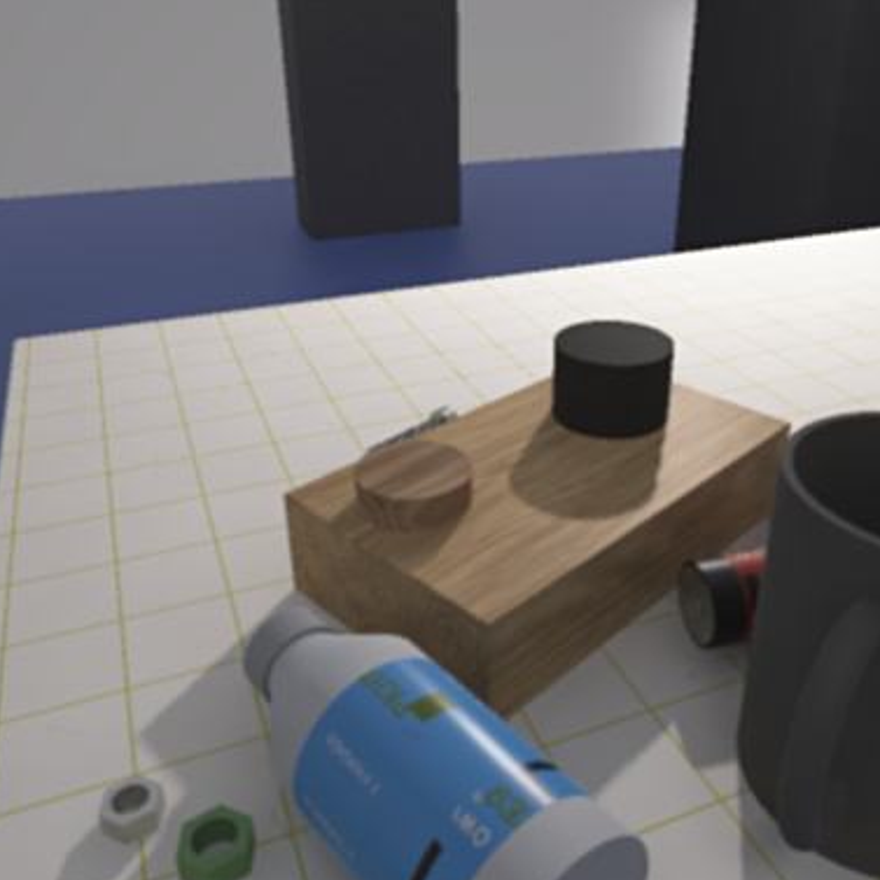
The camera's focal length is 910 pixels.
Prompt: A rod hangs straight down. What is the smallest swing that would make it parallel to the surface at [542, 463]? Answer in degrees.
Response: 90

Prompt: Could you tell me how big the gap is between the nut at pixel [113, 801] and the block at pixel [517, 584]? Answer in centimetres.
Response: 8.9

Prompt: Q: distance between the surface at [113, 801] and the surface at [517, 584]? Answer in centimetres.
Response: 13.8

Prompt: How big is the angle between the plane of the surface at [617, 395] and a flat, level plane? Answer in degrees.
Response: 90

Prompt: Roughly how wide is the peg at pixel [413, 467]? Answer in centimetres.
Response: 4.4

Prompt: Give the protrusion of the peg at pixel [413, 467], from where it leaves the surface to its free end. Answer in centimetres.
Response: 1.4

